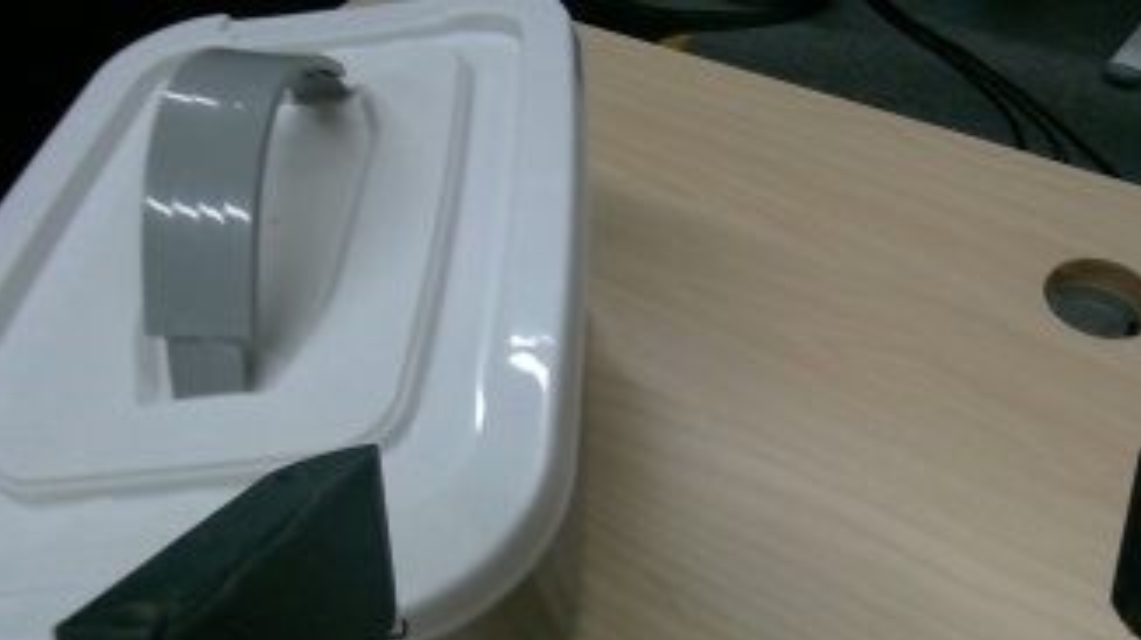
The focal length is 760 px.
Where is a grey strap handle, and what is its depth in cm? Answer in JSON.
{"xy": [229, 82], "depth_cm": 18.6}
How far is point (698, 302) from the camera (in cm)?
35.9
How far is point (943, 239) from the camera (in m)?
0.370
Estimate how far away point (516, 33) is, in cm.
25.8
